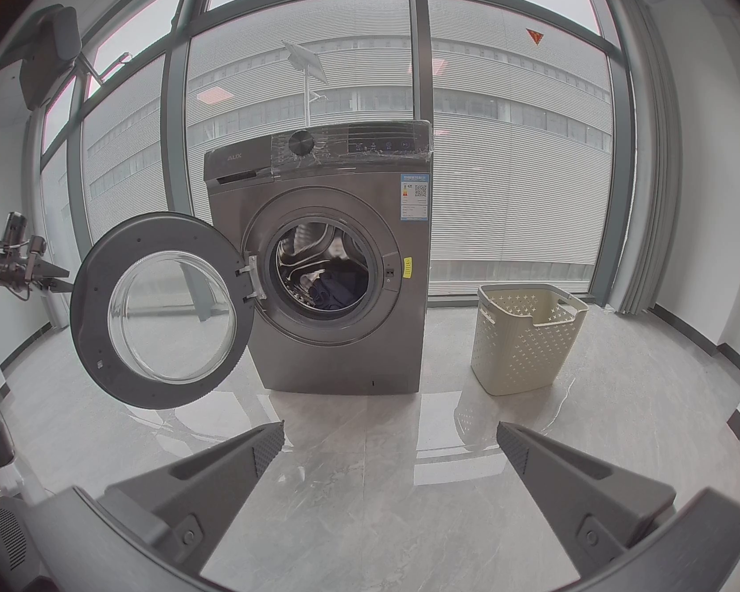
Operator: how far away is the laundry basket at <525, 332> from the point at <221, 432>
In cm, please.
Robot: 104.8
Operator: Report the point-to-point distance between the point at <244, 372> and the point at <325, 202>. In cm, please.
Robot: 82.3
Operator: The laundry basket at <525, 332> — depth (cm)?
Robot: 60.0
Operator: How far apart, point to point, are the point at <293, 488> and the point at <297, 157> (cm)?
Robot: 83.2
